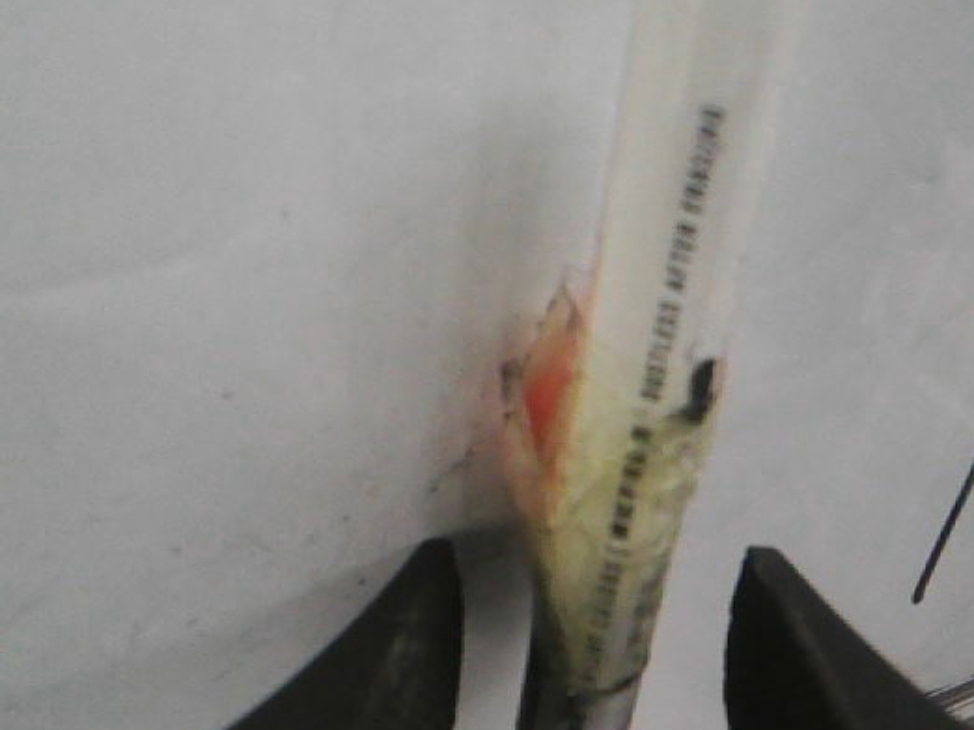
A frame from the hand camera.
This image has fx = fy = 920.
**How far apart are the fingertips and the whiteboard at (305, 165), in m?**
0.064

